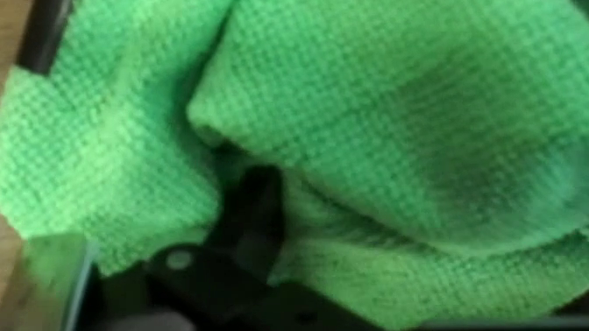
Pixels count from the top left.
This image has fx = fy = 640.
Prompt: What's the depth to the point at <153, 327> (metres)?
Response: 0.109

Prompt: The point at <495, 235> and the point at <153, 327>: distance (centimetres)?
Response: 6.4

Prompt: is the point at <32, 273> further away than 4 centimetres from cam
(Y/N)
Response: Y.

